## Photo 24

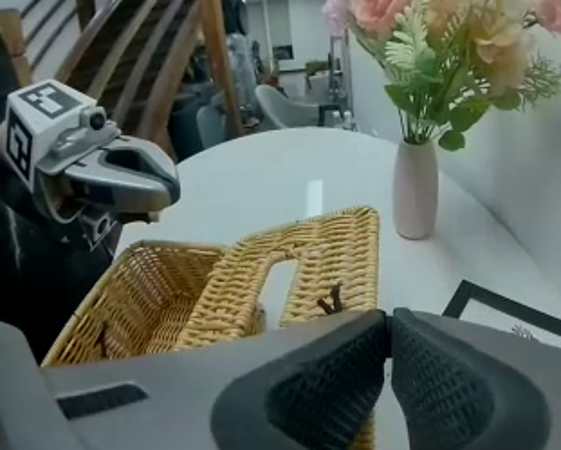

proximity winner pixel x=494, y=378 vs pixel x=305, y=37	pixel x=494, y=378
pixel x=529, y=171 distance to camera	9 in
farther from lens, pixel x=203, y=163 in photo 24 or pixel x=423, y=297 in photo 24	pixel x=203, y=163 in photo 24
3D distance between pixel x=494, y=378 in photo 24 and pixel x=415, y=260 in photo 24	11 in
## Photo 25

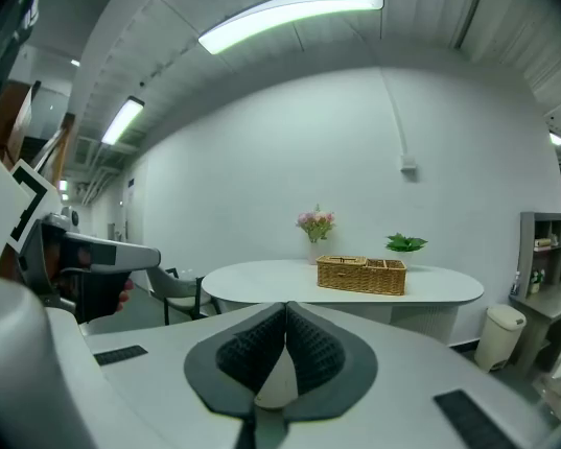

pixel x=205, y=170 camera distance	58 in
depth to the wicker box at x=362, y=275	19 in
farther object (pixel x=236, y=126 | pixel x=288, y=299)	pixel x=236, y=126
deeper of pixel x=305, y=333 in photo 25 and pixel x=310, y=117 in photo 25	pixel x=310, y=117 in photo 25
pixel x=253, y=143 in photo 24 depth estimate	29 in
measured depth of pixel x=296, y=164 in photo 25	43 in
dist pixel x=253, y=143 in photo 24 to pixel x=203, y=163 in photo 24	6 in
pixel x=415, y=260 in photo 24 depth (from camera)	12 in
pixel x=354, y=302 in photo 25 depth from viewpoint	17 in
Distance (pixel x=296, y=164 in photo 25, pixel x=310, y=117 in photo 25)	16 in
